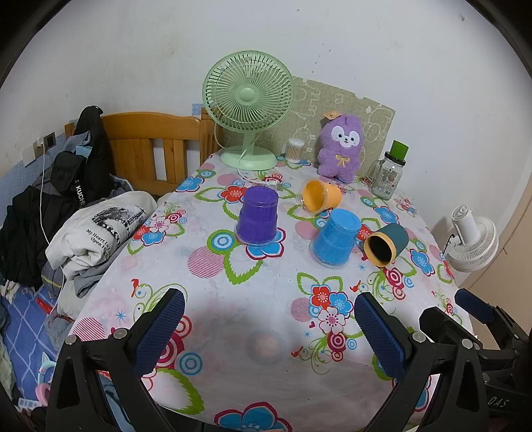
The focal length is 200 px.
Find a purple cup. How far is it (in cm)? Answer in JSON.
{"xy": [258, 214], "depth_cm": 30.8}
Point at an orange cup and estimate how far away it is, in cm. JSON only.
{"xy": [321, 196], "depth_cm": 43.1}
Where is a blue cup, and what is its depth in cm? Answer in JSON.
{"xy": [336, 238], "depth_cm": 29.6}
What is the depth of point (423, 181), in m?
0.639
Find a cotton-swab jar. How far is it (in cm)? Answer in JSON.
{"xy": [295, 150], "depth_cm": 62.5}
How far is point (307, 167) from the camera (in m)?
0.642
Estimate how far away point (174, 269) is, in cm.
27.6
